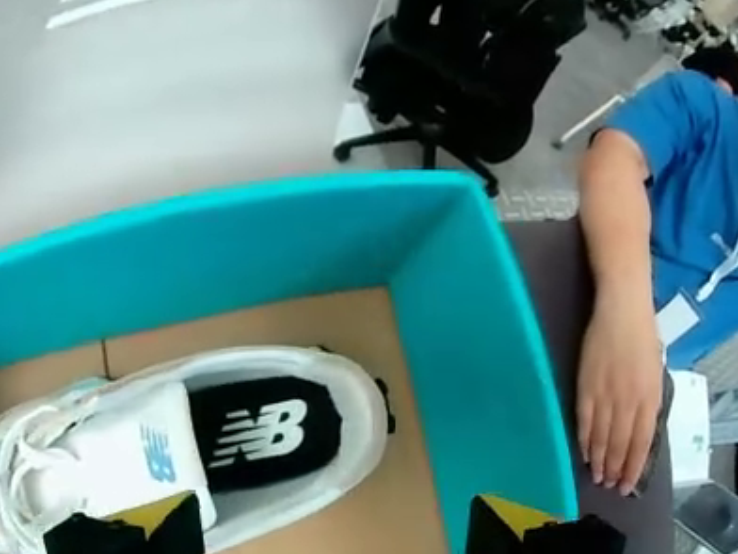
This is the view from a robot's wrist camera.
* **more remote of the spot at <283, 274> and the spot at <373, 460>:** spot at <283, 274>
* **depth of the spot at <396, 413> (cm):** 26.5
* **distance camera to the spot at <428, 185> (cm):** 17.5
* **the spot at <501, 234> distance from viewpoint (cm):** 17.5
* **the spot at <34, 494> depth (from camera) (cm):** 11.6
